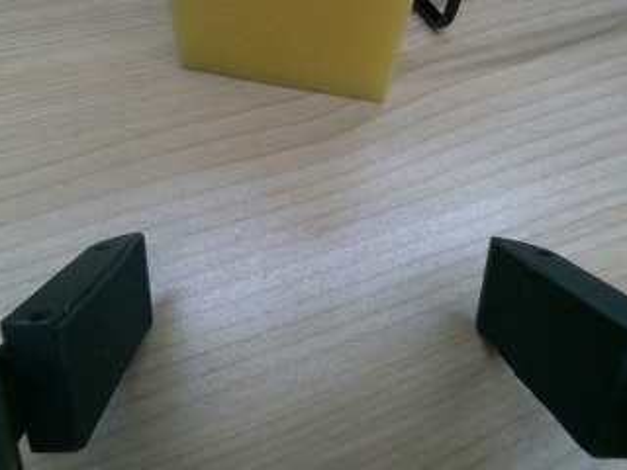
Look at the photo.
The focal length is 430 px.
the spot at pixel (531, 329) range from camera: 8.0 centimeters
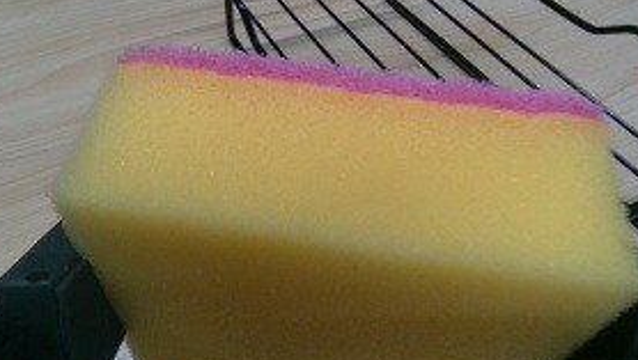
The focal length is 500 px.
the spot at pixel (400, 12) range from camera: 31.0 centimeters
